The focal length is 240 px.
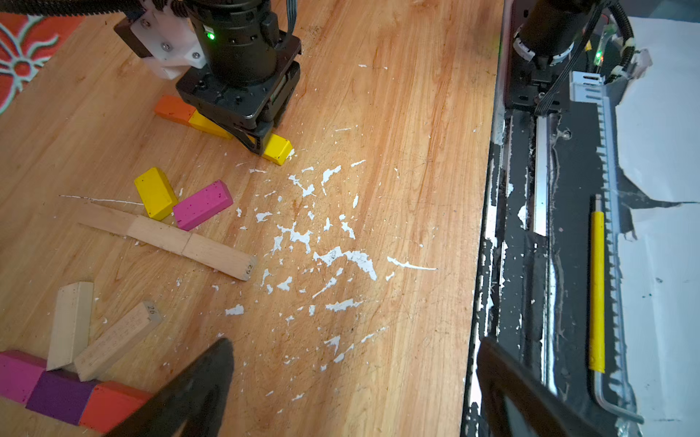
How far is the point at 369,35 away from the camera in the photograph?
371mm

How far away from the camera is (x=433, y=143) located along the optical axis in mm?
301

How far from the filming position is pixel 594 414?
7.93 inches

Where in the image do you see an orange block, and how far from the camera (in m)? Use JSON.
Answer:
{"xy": [175, 110], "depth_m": 0.334}

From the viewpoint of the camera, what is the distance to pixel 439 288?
24.4 centimetres

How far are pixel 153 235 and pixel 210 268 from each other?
0.241 ft

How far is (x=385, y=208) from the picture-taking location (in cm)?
27.7

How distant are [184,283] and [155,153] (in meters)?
0.179

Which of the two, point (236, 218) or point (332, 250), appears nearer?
point (332, 250)

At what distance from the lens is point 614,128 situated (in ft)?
0.944

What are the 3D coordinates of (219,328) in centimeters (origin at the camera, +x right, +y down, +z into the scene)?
(-13.6, 11.1, 24.7)

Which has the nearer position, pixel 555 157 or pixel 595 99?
pixel 555 157

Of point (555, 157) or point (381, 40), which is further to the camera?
point (381, 40)

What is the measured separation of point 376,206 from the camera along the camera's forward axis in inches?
10.98

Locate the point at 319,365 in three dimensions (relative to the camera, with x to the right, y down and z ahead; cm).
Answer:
(-3.3, 13.6, 23.0)

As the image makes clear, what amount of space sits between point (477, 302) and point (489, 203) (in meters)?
0.102

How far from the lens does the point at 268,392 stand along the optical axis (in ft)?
0.740

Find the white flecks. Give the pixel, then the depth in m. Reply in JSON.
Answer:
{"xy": [360, 259], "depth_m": 0.260}

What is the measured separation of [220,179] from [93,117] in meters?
0.241
